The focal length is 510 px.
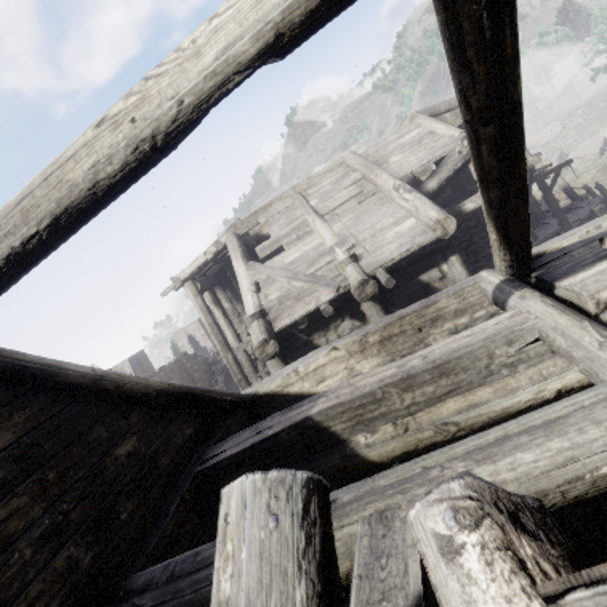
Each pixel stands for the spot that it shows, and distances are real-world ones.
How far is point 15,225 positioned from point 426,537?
330cm

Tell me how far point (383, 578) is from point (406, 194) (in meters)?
10.8

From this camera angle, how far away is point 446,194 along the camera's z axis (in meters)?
18.3

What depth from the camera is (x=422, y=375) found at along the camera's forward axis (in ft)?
17.4

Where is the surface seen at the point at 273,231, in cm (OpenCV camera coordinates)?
(-96, -222, 1530)

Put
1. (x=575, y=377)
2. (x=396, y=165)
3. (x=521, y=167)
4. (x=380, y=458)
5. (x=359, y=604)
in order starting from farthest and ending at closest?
(x=396, y=165), (x=380, y=458), (x=575, y=377), (x=521, y=167), (x=359, y=604)

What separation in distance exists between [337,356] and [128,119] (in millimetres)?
5512

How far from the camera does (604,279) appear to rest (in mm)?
5018

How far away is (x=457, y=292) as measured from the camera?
7509 millimetres

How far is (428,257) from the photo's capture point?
1205 centimetres

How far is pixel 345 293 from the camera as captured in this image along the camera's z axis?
39.5ft

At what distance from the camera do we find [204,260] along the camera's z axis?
55.4 feet

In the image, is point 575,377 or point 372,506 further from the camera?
point 575,377

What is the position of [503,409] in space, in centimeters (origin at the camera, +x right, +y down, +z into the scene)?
(192, 100, 518)

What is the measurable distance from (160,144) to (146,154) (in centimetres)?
11

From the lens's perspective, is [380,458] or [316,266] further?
[316,266]

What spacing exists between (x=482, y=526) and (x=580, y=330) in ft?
12.3

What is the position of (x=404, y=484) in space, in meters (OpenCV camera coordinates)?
(0.64, 1.16, 3.46)

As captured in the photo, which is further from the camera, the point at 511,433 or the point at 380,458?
the point at 380,458

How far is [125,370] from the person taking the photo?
71.2 metres

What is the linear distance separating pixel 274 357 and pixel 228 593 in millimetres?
10401

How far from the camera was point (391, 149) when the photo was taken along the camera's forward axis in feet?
50.9

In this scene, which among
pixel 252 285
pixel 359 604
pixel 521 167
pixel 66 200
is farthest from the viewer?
pixel 252 285
